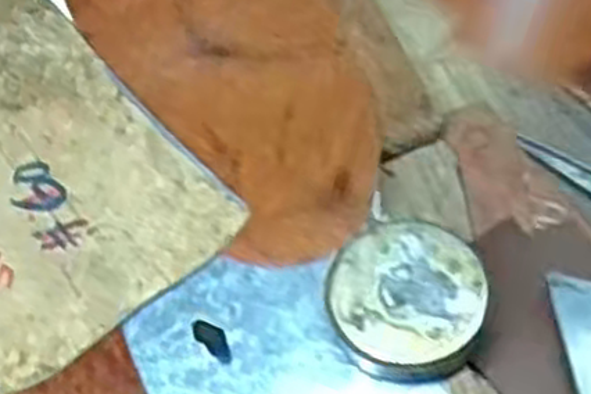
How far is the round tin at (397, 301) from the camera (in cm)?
50.2
